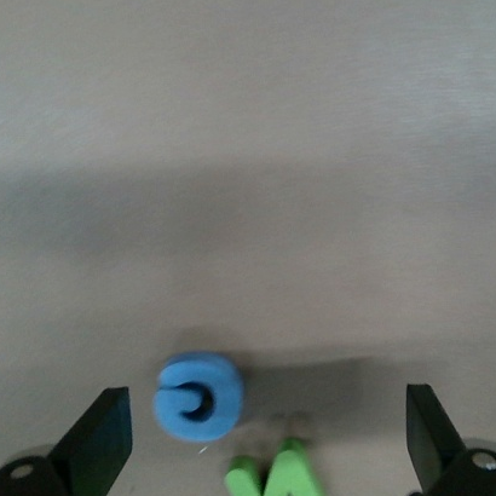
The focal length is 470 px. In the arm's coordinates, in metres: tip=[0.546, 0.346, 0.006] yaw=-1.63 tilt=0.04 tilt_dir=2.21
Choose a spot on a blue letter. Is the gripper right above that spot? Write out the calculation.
Blue letter: pixel (199, 394)
Spot straight below the gripper: (270, 380)
Offset right in the image: about -0.025 m
Offset up in the image: about -0.001 m
Image right, in the arm's axes = (cos(yaw), sin(yaw)) = (cos(-1.63), sin(-1.63)) = (-0.059, -0.998)
Image up, in the arm's axes = (-sin(yaw), cos(yaw)) = (0.998, -0.059)
Move = offset right * image right + offset up * image up = -0.025 * (-0.059, -0.998) + (-0.001) * (0.998, -0.059) = (0.000, 0.025) m
Target = tip + move = (0.546, 0.346) + (0.000, 0.025) = (0.546, 0.371) m
Length of the move = sqrt(0.000^2 + 0.025^2) = 0.025 m
Lined up (within 0.02 m)? 0.025 >= 0.02, so no
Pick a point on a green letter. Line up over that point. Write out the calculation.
Green letter: pixel (278, 482)
Spot straight below the gripper: (270, 380)
Offset right in the image: about 0.003 m
Offset up in the image: about -0.037 m
Image right, in the arm's axes = (cos(yaw), sin(yaw)) = (cos(-1.63), sin(-1.63)) = (-0.059, -0.998)
Image up, in the arm's axes = (-sin(yaw), cos(yaw)) = (0.998, -0.059)
Move = offset right * image right + offset up * image up = 0.003 * (-0.059, -0.998) + (-0.037) * (0.998, -0.059) = (-0.037, -0.001) m
Target = tip + move = (0.546, 0.346) + (-0.037, -0.001) = (0.509, 0.345) m
Length of the move = sqrt((-0.037)^2 + (-0.001)^2) = 0.037 m
Lined up already (within 0.02 m)? 0.037 >= 0.02, so no
